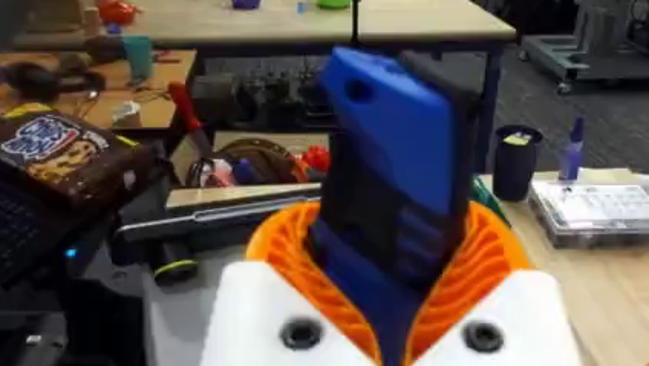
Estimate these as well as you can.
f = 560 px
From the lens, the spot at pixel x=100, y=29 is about 2.499 m away.
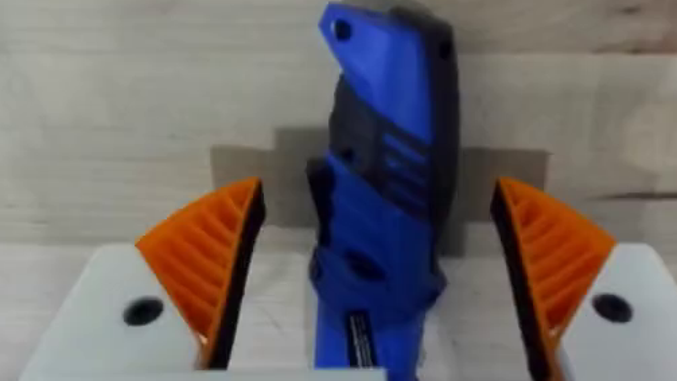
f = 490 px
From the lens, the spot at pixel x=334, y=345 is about 0.218 m away.
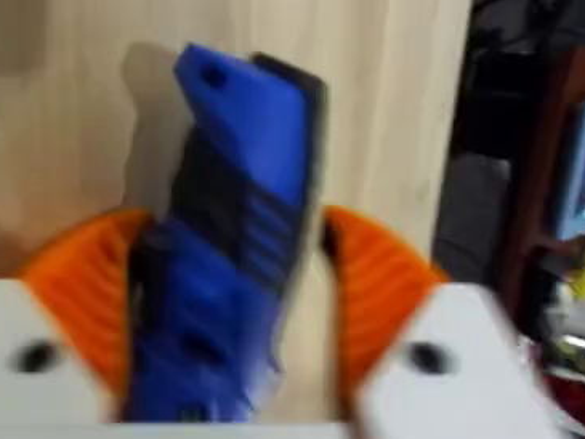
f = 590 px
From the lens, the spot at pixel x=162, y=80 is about 0.189 m away.
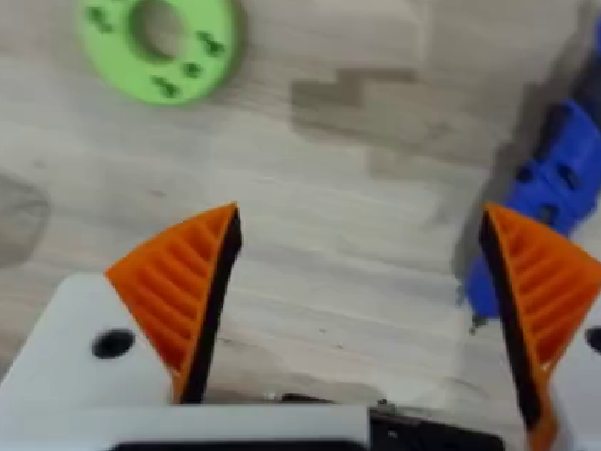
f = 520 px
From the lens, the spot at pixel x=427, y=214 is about 0.354 m away.
